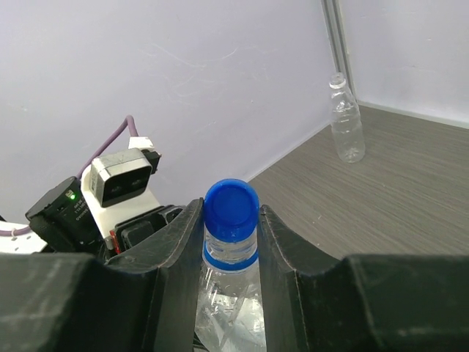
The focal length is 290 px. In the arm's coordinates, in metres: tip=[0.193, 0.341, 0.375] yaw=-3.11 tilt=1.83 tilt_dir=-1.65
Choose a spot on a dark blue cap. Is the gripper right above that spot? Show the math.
Dark blue cap: pixel (231, 201)
Spot straight below the gripper: (230, 210)
Gap right in the image ≈ 0.005 m
Gap up in the image ≈ -0.004 m
Image right, in the arm's axes = (cos(yaw), sin(yaw)) = (cos(-3.11), sin(-3.11)) = (-1.000, -0.032)
Image up, in the arm's axes = (-sin(yaw), cos(yaw)) = (0.032, -1.000)
Move = gap right * image right + gap up * image up = 0.005 * (-1.000, -0.032) + (-0.004) * (0.032, -1.000) = (-0.005, 0.004) m
Target = tip + move = (0.193, 0.341) + (-0.005, 0.004) = (0.188, 0.345) m
Length of the move = sqrt((-0.005)^2 + 0.004^2) = 0.006 m
Lined up (within 0.02 m)? 0.006 < 0.02, so yes
